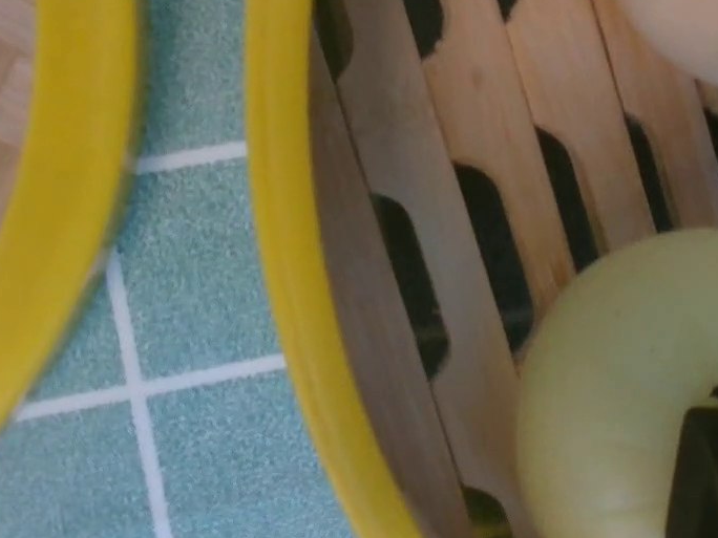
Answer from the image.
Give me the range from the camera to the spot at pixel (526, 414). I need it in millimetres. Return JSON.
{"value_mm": 138}
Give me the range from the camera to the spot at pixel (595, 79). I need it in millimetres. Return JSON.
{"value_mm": 154}
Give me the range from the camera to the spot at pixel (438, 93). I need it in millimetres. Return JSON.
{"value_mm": 153}
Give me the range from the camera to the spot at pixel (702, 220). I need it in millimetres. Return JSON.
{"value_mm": 161}
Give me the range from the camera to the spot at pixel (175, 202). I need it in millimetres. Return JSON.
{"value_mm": 174}
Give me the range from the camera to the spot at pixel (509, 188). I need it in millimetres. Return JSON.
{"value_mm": 155}
